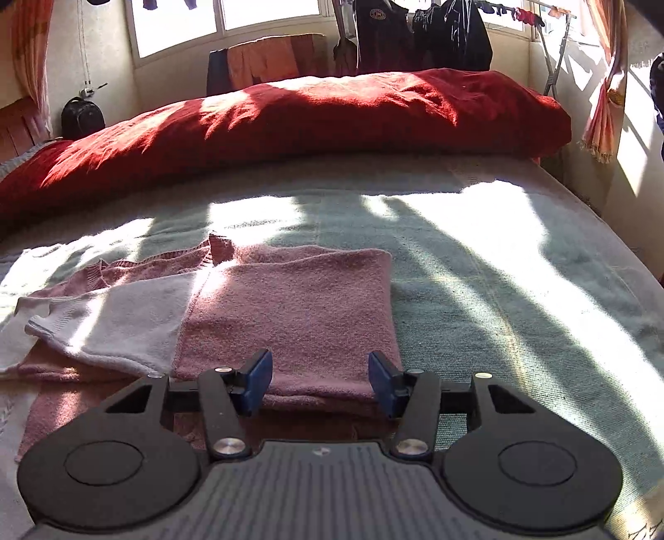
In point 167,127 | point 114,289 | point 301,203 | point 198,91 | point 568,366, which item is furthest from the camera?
point 198,91

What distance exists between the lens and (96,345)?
203 millimetres

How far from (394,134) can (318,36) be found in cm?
135.6

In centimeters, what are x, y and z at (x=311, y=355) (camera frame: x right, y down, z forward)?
(-0.6, 4.2, 18.6)

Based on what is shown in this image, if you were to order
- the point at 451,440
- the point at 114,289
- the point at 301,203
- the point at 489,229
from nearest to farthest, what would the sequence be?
the point at 451,440
the point at 114,289
the point at 489,229
the point at 301,203

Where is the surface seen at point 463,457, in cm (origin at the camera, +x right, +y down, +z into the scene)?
(2.9, 3.5, 5.1)

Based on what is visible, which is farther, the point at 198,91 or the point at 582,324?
the point at 198,91

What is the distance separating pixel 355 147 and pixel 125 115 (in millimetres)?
2249

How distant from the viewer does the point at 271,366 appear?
0.13m

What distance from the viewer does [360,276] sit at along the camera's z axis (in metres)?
0.24

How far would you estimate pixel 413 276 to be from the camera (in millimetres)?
265

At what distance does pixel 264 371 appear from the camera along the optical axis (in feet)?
0.40

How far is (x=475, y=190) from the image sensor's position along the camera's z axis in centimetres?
39.6

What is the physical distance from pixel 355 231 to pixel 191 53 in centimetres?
239.1

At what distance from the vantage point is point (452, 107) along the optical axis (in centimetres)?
48.6

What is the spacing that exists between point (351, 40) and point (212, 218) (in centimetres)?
161.7

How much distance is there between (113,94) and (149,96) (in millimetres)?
358

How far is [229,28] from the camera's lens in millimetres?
1589

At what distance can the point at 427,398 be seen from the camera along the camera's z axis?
77 mm

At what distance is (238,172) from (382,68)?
924 mm

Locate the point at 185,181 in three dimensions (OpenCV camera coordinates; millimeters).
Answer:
(-267, -204, 543)

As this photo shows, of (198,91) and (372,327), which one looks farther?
(198,91)

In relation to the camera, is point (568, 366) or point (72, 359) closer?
point (568, 366)
